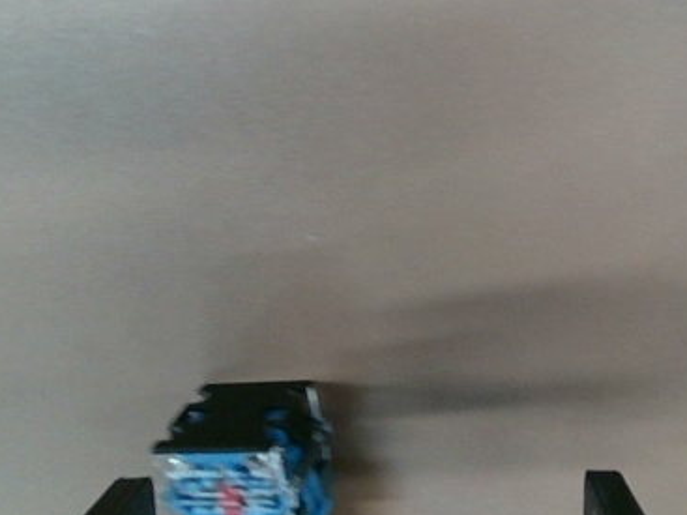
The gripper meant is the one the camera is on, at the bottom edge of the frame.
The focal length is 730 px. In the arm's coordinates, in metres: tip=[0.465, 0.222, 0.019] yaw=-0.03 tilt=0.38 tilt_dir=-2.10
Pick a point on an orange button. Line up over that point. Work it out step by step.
Orange button: pixel (259, 499)
Where the gripper would land: (399, 410)
Error right in the picture ≈ -0.025 m
Error up in the picture ≈ -0.002 m
Picture right, in the arm's axes = (cos(yaw), sin(yaw)) = (cos(-0.03), sin(-0.03)) = (1.000, -0.030)
Picture up, in the arm's axes = (-sin(yaw), cos(yaw)) = (0.030, 1.000)
Move = error right · picture right + error up · picture up = -0.025 · (1.000, -0.030) + (-0.002) · (0.030, 1.000) = (-0.025, -0.001) m
Goal = tip + move = (0.465, 0.222) + (-0.025, -0.001) = (0.440, 0.221) m
Length of the move = √((-0.025)² + (-0.001)²) = 0.025 m
Already lined up (within 0.02 m)? 0.025 ≥ 0.02, so no
